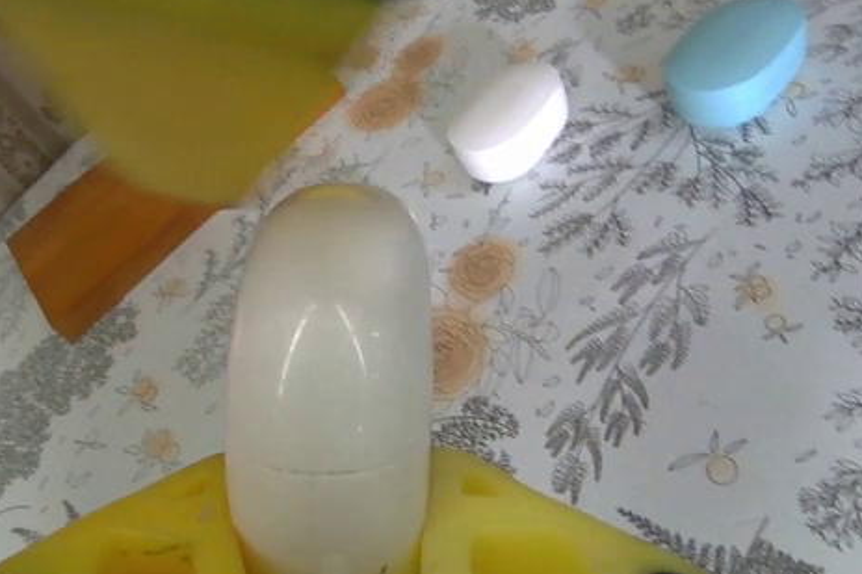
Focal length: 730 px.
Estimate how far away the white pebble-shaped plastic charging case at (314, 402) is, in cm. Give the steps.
Actual size ≈ 1.9 cm
Opposite edges: (229, 399), (430, 407)
Apparent size = √((430 − 229)² + (407 − 399)²) = 201 px
Distance = focal length × actual size ÷ apparent size = 730 × 1.9 ÷ 201 = 6.9 cm
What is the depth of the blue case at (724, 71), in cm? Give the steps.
Actual size ≈ 6.0 cm
Opposite edges: (680, 116), (796, 0)
Apparent size = √((796 − 680)² + (116 − 0)²) = 164 px
Distance = focal length × actual size ÷ apparent size = 730 × 6.0 ÷ 164 = 26.7 cm
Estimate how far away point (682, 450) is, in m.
0.213
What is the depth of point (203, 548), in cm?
6.6
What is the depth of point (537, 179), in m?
0.313
